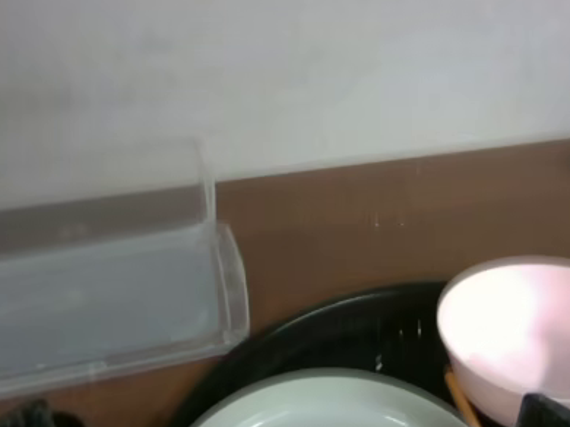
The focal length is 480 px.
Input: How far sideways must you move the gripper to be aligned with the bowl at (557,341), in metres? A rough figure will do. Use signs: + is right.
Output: 0.18
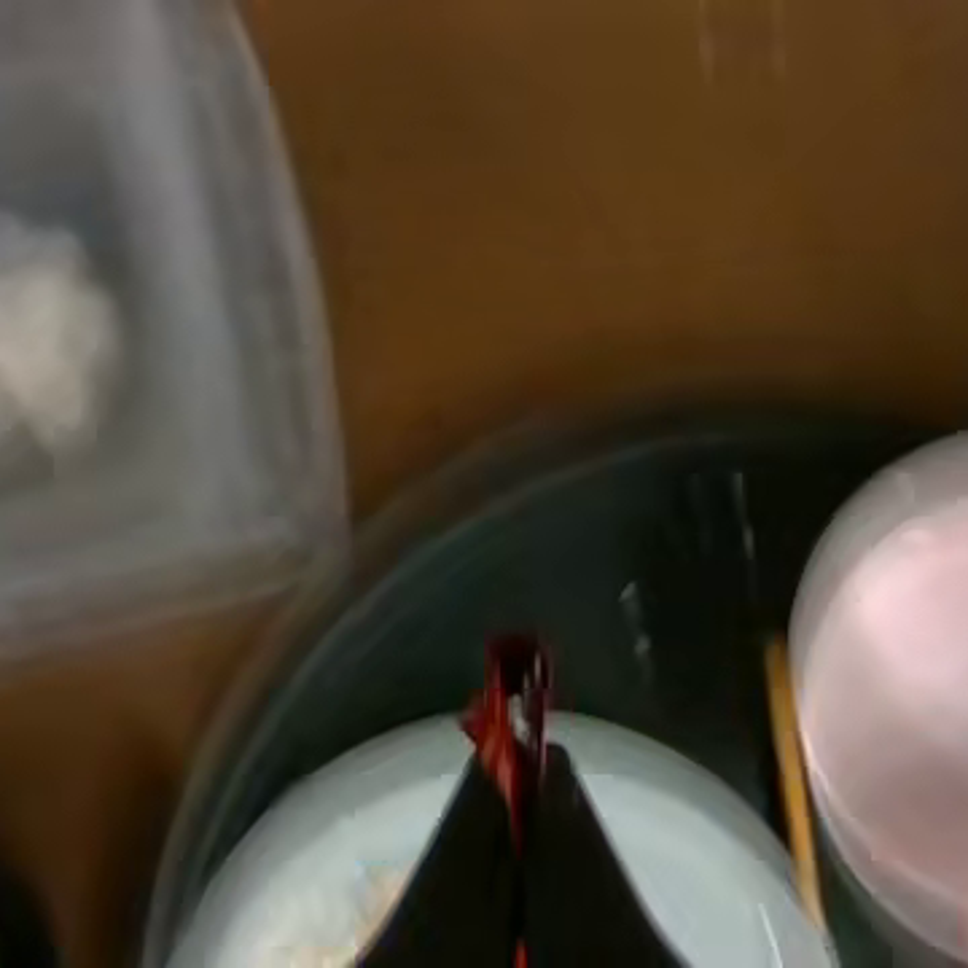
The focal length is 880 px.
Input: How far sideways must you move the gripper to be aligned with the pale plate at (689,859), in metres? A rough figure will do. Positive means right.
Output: 0.05
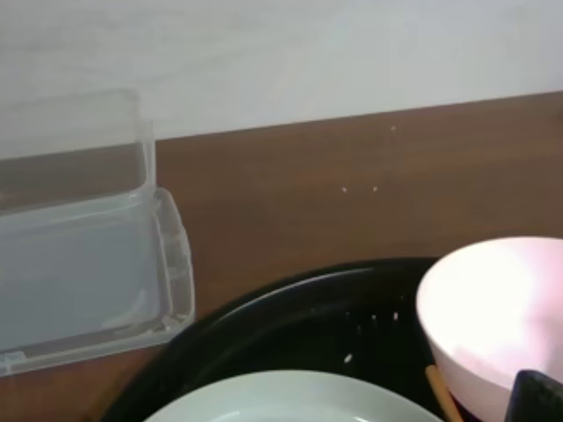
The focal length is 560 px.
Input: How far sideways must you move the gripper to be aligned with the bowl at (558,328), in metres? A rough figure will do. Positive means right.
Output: 0.18
